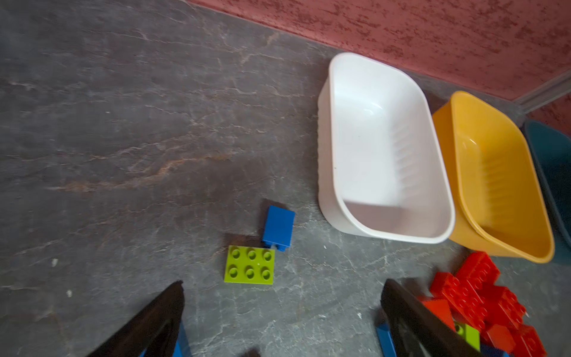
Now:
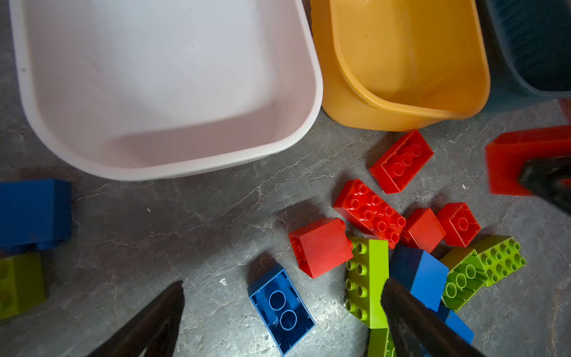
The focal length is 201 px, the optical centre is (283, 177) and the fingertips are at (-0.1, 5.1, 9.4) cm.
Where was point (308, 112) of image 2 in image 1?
[446, 227]
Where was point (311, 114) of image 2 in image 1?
[449, 229]
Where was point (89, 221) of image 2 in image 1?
[295, 241]
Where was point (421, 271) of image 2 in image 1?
out of view
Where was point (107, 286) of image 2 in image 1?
[298, 288]
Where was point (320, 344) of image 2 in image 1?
out of view
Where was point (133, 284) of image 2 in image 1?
[311, 293]
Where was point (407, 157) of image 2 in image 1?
[483, 272]
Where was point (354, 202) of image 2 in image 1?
[451, 290]
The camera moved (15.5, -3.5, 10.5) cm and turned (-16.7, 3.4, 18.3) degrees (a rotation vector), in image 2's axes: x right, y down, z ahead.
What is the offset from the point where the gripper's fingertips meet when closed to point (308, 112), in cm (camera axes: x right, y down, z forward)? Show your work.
Match in image 1: (446, 227)
Lens distortion: small
Corrected for the turn = (446, 227) rotated by (16.7, -3.4, -18.3) degrees = (426, 118)
Shift in x = 426 − 308 = 118 px
Pixels from centre = 426 − 283 = 143 px
Depth = (focal length × move right − pixels from centre × move ahead) ÷ shift = (201 × 15.5 − 143 × 10.5) ÷ 118 = (3115.5 − 1501.5) ÷ 118 = 1614 ÷ 118 = 13.7 cm
Right of the camera ≈ 1.7 cm
Down from the camera ≈ -4.1 cm
Offset = (right, down, depth) − fingertips = (1.7, -4.1, 13.7) − (-0.1, 5.1, 9.4) = (1.8, -9.2, 4.3) cm
If I closed now, would that point be between the fingertips? no
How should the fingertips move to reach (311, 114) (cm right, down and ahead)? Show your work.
Match in image 1: (449, 229)
Lens distortion: small
Corrected for the turn = (449, 229) rotated by (16.7, -3.4, -18.3) degrees = (429, 119)
Shift in x = 429 − 311 = 118 px
Pixels from centre = 429 − 283 = 146 px
Depth = (focal length × move right − pixels from centre × move ahead) ÷ shift = (201 × 15.5 − 146 × 10.5) ÷ 118 = (3115.5 − 1533) ÷ 118 = 1582.5 ÷ 118 = 13.4 cm
Right of the camera ≈ 1.9 cm
Down from the camera ≈ -3.9 cm
Offset = (right, down, depth) − fingertips = (1.9, -3.9, 13.4) − (-0.1, 5.1, 9.4) = (2.0, -9.0, 4.0) cm
If I closed now, would that point be between the fingertips? no
